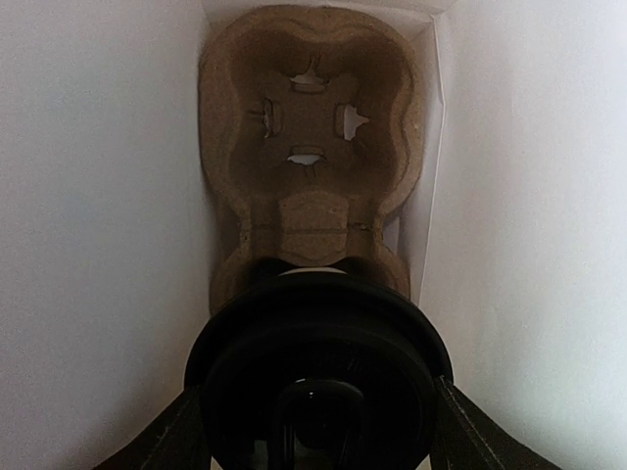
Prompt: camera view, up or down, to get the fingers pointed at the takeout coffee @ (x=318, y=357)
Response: up

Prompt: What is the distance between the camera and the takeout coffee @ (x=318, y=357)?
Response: about 7.8 centimeters

